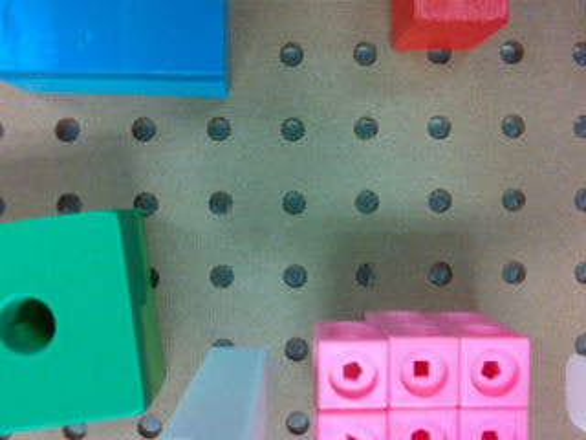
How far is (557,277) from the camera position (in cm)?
19.2

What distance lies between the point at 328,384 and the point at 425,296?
56 millimetres

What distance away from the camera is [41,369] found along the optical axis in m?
0.16

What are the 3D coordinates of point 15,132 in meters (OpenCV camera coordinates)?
(-0.091, -0.028, 0.186)

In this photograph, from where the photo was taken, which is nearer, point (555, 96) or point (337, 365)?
point (337, 365)

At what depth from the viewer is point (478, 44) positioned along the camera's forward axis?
19.0cm

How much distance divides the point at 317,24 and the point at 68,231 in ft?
0.34

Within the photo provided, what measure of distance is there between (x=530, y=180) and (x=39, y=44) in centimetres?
15.8

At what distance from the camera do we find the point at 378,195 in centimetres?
19.0

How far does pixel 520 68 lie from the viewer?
19.1cm

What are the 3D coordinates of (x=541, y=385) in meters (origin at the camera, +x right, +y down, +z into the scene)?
(0.084, 0.057, 0.193)

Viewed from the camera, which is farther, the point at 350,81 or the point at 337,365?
the point at 350,81

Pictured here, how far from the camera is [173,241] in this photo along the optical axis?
188 mm

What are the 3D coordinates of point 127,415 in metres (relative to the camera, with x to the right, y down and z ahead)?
(-0.047, 0.055, 0.159)

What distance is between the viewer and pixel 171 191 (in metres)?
0.19

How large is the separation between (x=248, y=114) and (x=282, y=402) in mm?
97

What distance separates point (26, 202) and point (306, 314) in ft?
0.33

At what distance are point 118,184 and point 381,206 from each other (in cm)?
8.8

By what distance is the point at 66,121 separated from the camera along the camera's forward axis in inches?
7.37

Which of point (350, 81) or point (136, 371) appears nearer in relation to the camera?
point (136, 371)

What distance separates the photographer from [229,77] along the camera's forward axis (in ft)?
0.60
